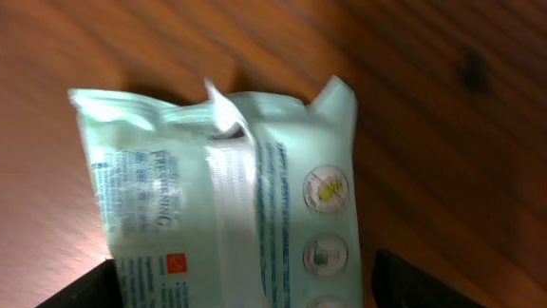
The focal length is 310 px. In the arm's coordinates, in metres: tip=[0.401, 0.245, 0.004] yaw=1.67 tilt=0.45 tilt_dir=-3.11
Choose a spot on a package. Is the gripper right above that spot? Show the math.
Package: pixel (222, 172)
Going straight down, the gripper lands at: (239, 283)
Error right in the picture ≈ -0.005 m
Error up in the picture ≈ 0.034 m
Picture right, in the arm's axes = (cos(yaw), sin(yaw)) = (cos(1.67), sin(1.67)) = (-0.099, 0.995)
Picture up, in the arm's axes = (-sin(yaw), cos(yaw)) = (-0.995, -0.099)
Move = error right * picture right + error up * picture up = -0.005 * (-0.099, 0.995) + 0.034 * (-0.995, -0.099) = (-0.033, -0.008) m
Target = tip + move = (0.401, 0.245) + (-0.033, -0.008) = (0.368, 0.237) m
Length of the move = sqrt((-0.033)^2 + (-0.008)^2) = 0.034 m
Lined up (within 0.02 m)? 0.034 >= 0.02, so no
